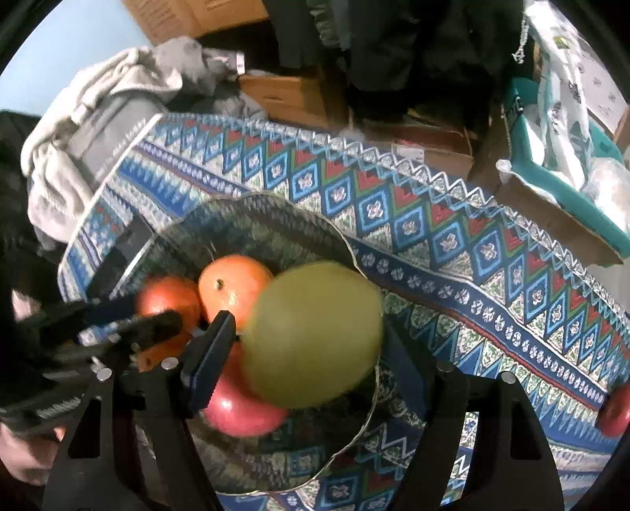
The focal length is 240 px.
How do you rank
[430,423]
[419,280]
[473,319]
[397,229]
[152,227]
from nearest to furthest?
[430,423], [473,319], [419,280], [397,229], [152,227]

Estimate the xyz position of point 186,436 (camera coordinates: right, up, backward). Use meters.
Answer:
(-0.031, -0.049, -0.045)

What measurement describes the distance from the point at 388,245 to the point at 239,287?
119 mm

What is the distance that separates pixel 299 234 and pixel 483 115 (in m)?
0.53

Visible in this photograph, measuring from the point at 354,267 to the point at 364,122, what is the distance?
57.2 centimetres

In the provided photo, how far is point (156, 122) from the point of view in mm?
346

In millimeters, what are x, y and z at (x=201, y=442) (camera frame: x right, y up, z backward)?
(-96, -175, -159)

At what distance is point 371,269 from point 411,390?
12.2 centimetres

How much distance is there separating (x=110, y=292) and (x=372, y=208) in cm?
33.9

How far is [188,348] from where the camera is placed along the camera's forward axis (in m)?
0.08

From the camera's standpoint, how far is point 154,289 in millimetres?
154

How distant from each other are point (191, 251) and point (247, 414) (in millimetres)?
186

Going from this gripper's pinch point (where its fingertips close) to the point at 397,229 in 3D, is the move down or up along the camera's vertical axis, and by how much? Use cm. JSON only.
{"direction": "up", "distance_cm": 5.7}

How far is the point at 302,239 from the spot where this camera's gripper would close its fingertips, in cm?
9.9

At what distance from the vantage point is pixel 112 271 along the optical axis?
0.858 ft

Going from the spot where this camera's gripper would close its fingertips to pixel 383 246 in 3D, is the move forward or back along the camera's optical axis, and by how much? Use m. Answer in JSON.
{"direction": "forward", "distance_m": 0.060}

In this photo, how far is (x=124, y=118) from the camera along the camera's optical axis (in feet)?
1.06

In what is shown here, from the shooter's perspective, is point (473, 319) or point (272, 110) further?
point (272, 110)

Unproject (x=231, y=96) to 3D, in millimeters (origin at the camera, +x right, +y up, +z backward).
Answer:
(-239, 513, -645)

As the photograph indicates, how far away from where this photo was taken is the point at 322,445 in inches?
5.24

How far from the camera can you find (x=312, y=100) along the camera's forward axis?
0.58 m

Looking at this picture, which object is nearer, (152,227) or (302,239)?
(302,239)

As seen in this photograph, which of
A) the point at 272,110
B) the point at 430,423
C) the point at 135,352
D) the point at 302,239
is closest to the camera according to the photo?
the point at 430,423

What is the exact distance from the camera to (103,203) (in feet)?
1.03

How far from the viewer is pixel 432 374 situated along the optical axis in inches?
2.66

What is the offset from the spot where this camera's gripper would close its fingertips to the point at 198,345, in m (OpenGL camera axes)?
(-0.042, 0.001, 0.046)

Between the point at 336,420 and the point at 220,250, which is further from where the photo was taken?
the point at 220,250
